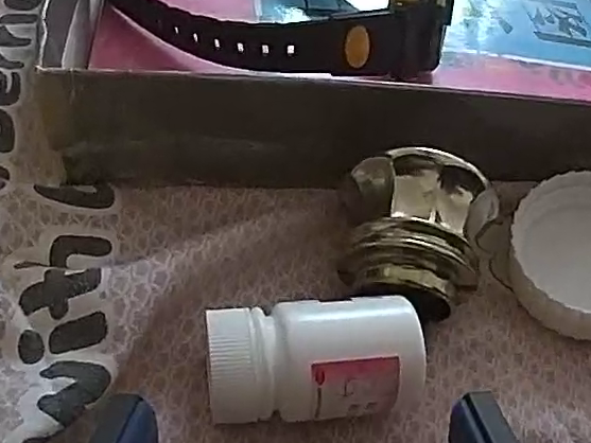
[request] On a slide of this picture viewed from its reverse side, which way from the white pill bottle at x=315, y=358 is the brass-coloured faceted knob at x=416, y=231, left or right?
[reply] left
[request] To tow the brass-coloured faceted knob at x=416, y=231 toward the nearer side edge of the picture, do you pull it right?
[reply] yes
